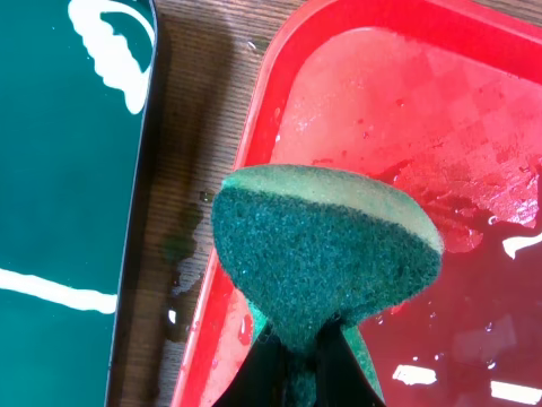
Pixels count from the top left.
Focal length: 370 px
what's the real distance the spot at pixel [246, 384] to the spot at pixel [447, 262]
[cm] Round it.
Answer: 14 centimeters.
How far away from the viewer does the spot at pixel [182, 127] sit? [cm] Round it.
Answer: 16 centimeters.
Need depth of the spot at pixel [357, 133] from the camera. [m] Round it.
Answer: 0.16 meters.
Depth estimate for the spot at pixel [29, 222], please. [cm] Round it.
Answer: 17 centimeters.
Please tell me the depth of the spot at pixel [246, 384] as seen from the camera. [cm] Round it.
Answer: 6 centimeters.
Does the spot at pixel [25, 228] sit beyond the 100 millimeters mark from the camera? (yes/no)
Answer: Yes.
